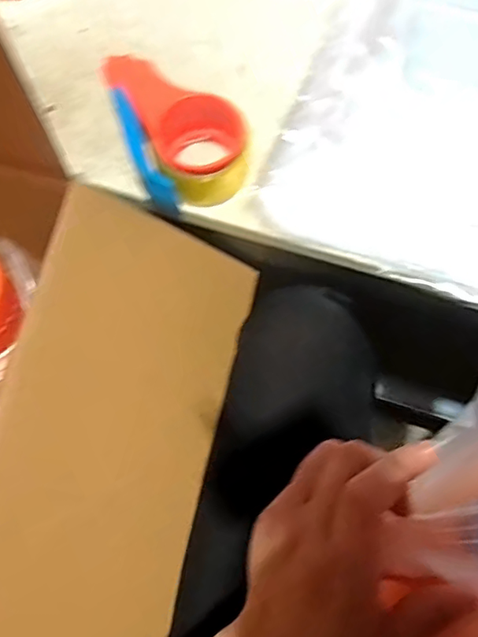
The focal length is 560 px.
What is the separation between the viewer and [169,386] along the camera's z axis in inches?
22.66

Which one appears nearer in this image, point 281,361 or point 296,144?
point 281,361

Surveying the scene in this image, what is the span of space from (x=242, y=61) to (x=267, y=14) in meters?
0.064

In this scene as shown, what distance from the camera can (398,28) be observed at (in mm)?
542

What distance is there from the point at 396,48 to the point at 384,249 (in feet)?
0.637

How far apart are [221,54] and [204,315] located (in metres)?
0.285

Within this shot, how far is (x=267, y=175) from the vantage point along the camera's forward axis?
533 mm

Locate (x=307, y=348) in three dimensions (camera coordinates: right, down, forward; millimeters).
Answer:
(58, 25, 473)

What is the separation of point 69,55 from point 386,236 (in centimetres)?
37.8

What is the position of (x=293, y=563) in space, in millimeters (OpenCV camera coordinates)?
(26, 117, 264)

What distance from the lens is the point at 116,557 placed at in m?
0.498

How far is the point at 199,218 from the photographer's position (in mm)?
529

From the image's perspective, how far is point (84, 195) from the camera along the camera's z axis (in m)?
0.573

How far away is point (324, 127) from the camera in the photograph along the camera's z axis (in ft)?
1.740

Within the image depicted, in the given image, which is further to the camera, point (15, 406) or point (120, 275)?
point (120, 275)

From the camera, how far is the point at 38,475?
489mm

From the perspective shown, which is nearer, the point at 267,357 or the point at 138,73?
the point at 267,357

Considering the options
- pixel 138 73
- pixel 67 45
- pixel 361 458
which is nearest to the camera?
pixel 361 458

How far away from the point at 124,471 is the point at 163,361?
0.119m

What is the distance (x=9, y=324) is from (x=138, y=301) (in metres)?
0.136

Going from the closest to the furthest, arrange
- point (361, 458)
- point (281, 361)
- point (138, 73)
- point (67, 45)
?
point (361, 458)
point (281, 361)
point (138, 73)
point (67, 45)

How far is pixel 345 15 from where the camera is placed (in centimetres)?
59.3

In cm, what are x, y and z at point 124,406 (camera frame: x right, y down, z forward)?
(-11.6, 8.9, 56.3)
